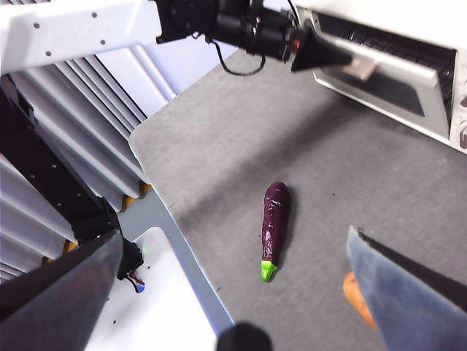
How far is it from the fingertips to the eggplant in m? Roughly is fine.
about 0.41 m
